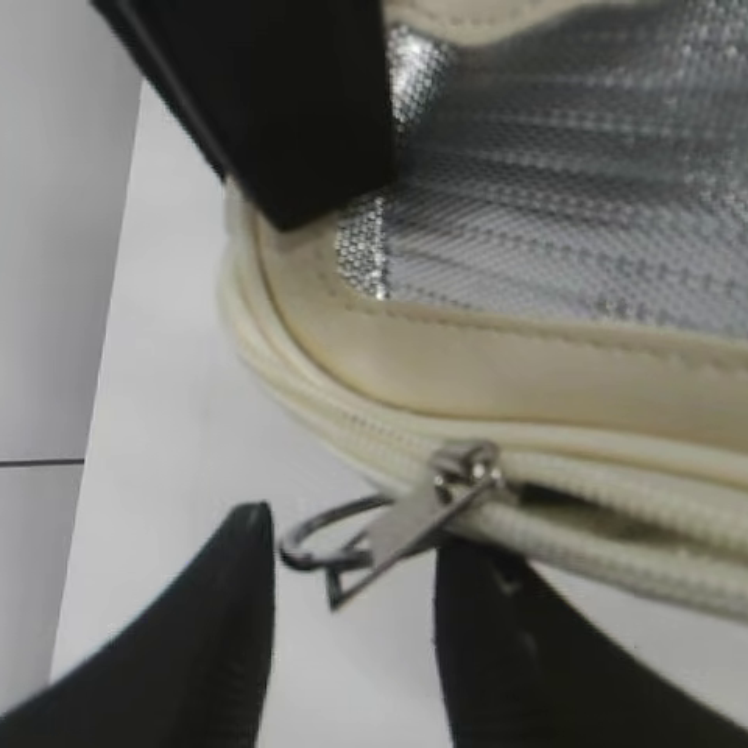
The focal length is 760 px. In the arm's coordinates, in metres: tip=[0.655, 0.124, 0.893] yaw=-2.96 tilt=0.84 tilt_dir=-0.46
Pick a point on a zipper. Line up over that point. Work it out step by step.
Zipper: at (734, 552)
Spot straight below the gripper: (648, 510)
Gap right in the image ≈ 0.056 m
Gap up in the image ≈ 0.011 m (measured in the arm's xy plane; from this camera angle, the point appears below the landing spot)
Image right, in the arm's axes = (cos(yaw), sin(yaw)) = (cos(-2.96), sin(-2.96)) = (-0.984, -0.181)
Image up, in the arm's axes = (-sin(yaw), cos(yaw)) = (0.181, -0.984)
Move = gap right · image right + gap up · image up = 0.056 · (-0.984, -0.181) + 0.011 · (0.181, -0.984) = (-0.053, -0.021) m
Goal = tip + move = (0.655, 0.124) + (-0.053, -0.021) = (0.602, 0.103) m
Distance to move = √((-0.053)² + (-0.021)²) = 0.057 m
Lined up before the move (within 0.02 m)? 0.057 ≥ 0.02, so no
